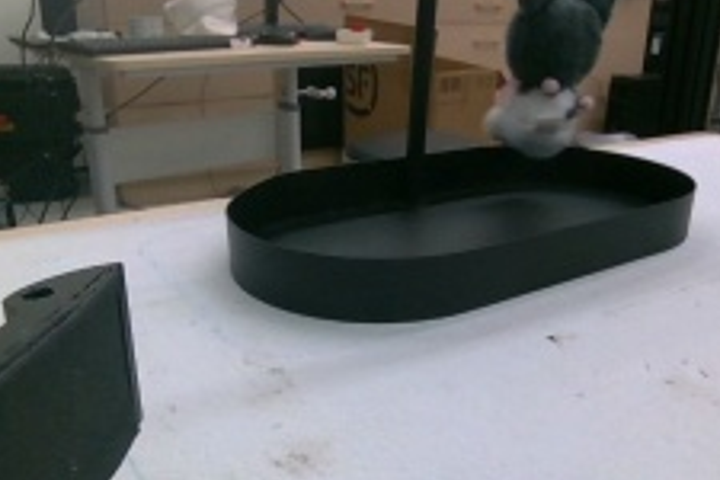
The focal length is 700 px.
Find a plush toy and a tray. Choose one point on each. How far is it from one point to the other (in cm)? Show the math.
Plush toy: pixel (555, 36), depth ≈ 43.2 cm
Tray: pixel (388, 241), depth ≈ 40.0 cm
Gap in the image plane ≈ 16.5 cm
Depth gap = 43.2 − 40.0 = 3.2 cm
Straight-line distance = √(gap in the image plane² + depth gap²) = √(16.5² + 3.2²) = 16.8 cm
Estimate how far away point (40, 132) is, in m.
2.432
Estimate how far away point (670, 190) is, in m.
0.454
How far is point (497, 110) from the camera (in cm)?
47.1
